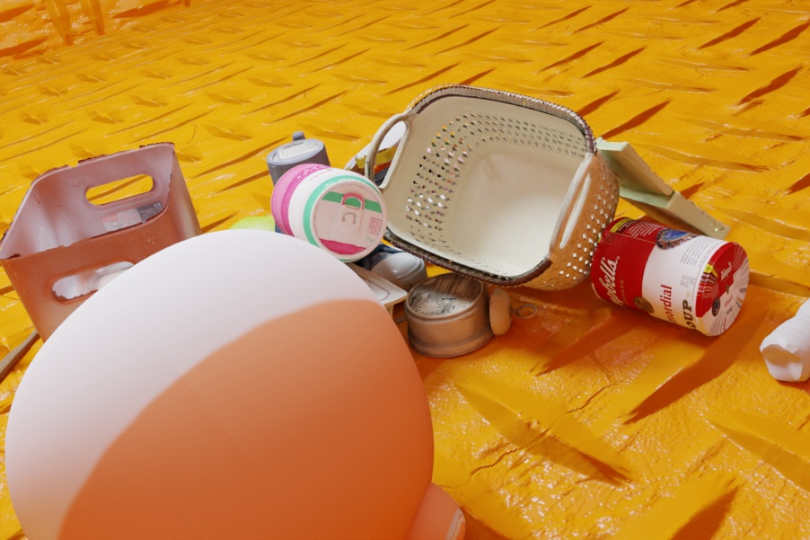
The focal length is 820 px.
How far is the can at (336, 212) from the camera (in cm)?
83.5
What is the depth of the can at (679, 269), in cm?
77.2
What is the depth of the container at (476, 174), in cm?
83.6
